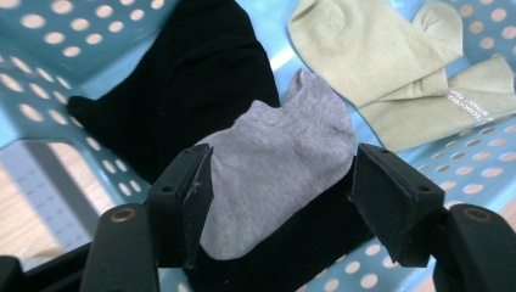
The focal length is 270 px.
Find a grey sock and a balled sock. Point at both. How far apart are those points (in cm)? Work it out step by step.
Grey sock: pixel (281, 157), depth ≈ 17.7 cm
Balled sock: pixel (200, 77), depth ≈ 17.1 cm
Gap across the image ≈ 7.5 cm
Depth gap = 17.7 - 17.1 = 0.6 cm
Distance = √(gap across the image² + depth gap²) = √(7.5² + 0.6²) = 7.5 cm
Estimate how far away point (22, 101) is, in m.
0.110
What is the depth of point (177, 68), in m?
0.168
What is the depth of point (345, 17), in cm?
20.5
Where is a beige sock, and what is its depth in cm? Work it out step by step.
Pixel: (373, 52)
Opposite edges: (299, 53), (460, 53)
Apparent span = 460 - 299 = 161 px
Actual span ≈ 11.8 cm
Distance from the camera = focal length × actual span / apparent span = 270 × 11.8 / 161 = 19.8 cm
